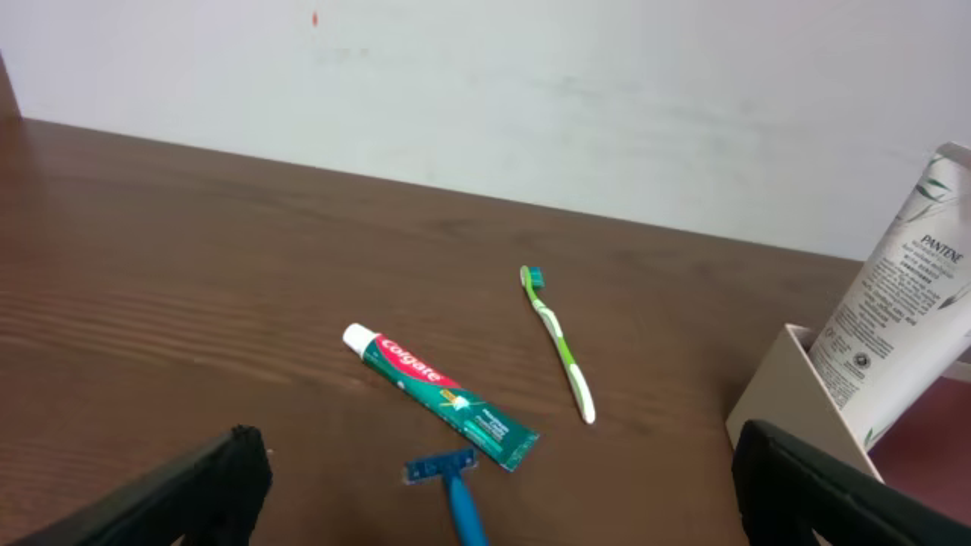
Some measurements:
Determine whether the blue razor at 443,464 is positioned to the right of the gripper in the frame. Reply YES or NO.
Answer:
NO
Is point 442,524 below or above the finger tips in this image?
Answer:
Point 442,524 appears below the finger tips in the image.
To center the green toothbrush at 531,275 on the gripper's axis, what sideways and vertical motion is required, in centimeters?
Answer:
To line the gripper up with the green toothbrush at 531,275 in its own frame, it should move 4 centimeters right and 13 centimeters down.
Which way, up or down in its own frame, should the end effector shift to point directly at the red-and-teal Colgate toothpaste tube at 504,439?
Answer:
For pointing at the red-and-teal Colgate toothpaste tube at 504,439, the required vertical shift in the tool frame is down.
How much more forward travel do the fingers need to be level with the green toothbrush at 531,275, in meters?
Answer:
Approx. 0.34 meters.
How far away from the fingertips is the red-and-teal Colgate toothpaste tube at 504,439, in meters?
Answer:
The fingertips are 0.21 meters from the red-and-teal Colgate toothpaste tube at 504,439.
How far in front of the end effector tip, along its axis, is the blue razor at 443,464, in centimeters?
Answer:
13 centimeters along the approach axis.
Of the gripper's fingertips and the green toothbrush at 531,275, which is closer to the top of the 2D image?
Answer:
The green toothbrush at 531,275 is closer to the top edge than the gripper's fingertips.
